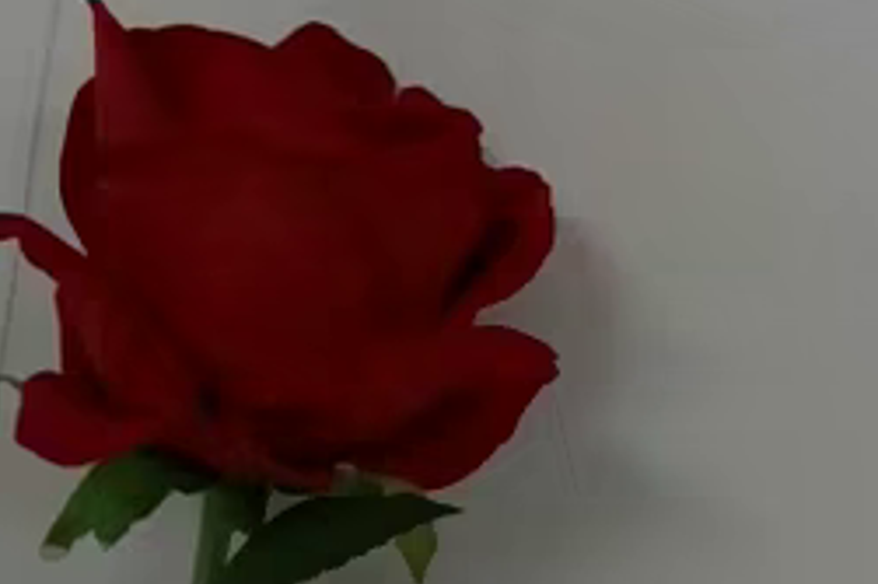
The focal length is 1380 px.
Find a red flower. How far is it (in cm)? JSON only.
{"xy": [299, 257], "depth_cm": 18.5}
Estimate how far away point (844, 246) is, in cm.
22.8
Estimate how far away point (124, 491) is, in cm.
20.2
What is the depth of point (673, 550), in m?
0.24
